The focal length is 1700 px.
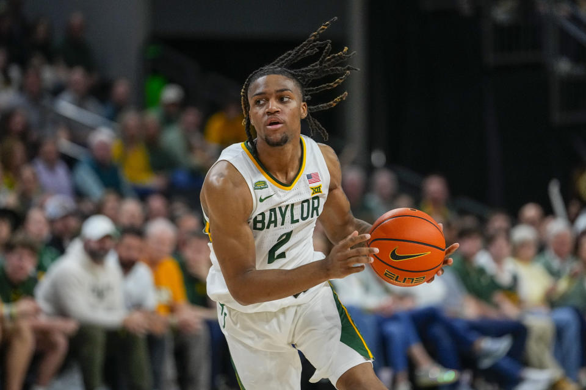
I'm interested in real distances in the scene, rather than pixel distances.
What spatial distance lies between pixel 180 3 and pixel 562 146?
23.7ft

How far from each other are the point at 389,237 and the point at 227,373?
6962mm

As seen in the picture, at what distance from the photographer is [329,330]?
8391 mm

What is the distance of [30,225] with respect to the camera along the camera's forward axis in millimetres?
14125

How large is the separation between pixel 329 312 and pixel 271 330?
34 cm

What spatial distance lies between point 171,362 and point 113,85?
9760mm

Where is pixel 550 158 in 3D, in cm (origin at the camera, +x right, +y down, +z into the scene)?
(379, -54, 2495)

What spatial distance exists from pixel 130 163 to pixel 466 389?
567 cm

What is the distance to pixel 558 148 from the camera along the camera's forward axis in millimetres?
24828

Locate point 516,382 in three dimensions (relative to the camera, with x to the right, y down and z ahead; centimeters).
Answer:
(221, 186, 1678)

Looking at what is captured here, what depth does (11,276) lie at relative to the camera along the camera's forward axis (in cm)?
1289

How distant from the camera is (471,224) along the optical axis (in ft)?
63.0

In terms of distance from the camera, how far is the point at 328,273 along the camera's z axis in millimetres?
7105

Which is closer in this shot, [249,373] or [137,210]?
[249,373]

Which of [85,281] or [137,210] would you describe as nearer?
[85,281]

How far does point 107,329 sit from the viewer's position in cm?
1354

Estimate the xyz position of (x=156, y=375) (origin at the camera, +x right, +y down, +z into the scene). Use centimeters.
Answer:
(-114, 151, 1411)

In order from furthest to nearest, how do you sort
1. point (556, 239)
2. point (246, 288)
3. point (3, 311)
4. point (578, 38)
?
point (578, 38) > point (556, 239) > point (3, 311) > point (246, 288)

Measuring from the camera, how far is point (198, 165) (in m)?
21.2

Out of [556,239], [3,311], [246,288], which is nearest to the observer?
[246,288]

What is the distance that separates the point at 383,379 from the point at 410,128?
1268 cm

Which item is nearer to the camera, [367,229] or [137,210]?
[367,229]

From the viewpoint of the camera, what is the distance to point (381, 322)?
15.9 meters
